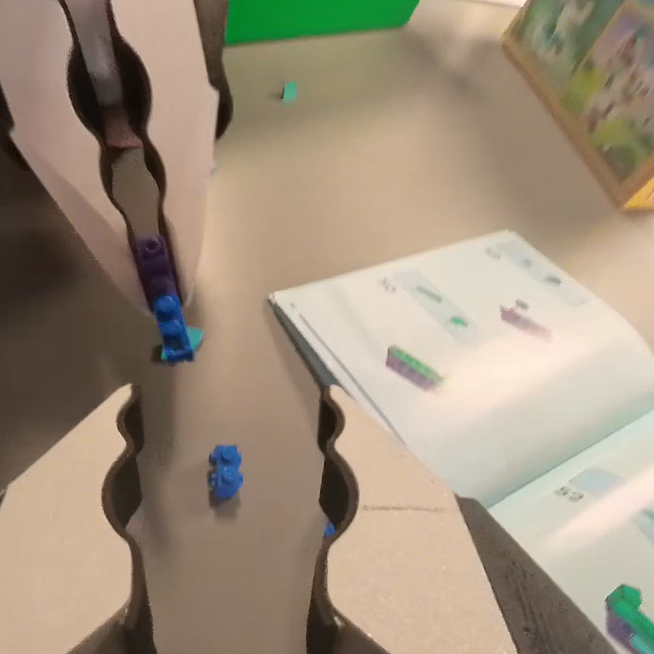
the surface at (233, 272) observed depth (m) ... 0.24
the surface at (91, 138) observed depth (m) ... 0.15
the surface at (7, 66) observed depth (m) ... 0.15
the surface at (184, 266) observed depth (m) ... 0.16
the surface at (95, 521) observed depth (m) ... 0.08
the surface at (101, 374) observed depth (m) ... 0.18
